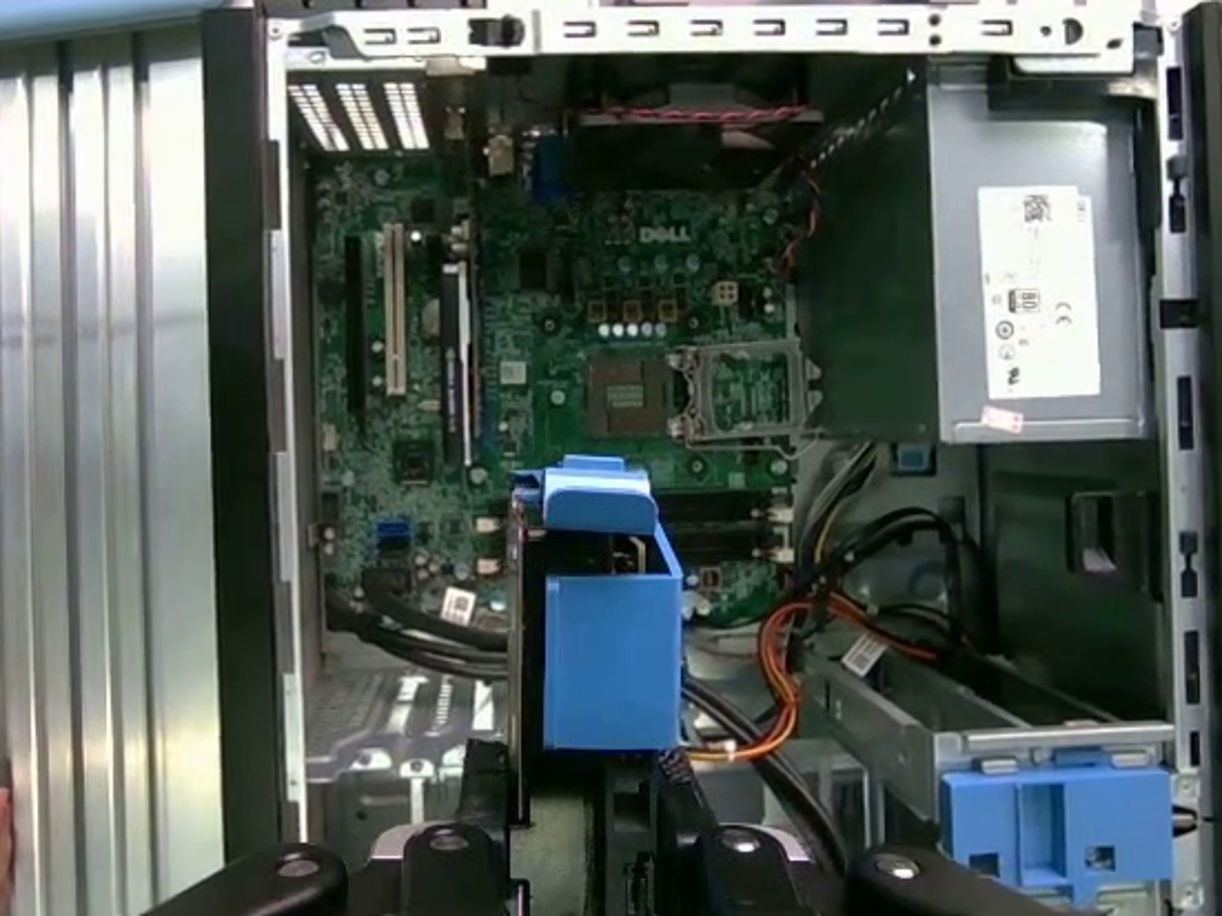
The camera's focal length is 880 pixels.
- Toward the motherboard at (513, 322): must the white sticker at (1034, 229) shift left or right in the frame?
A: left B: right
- A
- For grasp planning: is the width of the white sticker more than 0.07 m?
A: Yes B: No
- B
